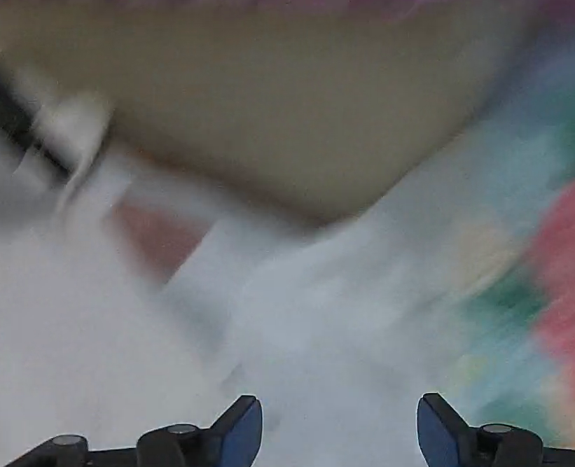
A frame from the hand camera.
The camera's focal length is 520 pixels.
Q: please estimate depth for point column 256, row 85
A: 13.5 in
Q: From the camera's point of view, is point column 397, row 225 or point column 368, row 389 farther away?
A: point column 397, row 225
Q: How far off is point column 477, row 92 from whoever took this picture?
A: 11.2 in
